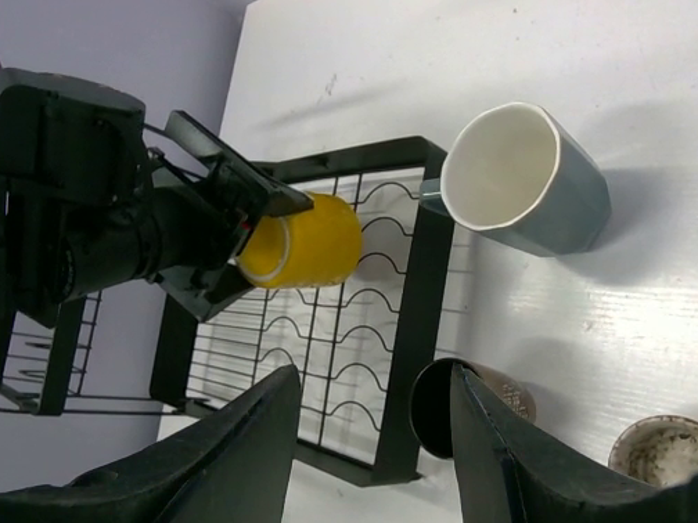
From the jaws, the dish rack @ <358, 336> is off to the left as seen in the photo.
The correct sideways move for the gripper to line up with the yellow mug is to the left.
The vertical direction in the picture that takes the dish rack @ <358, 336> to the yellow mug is up.
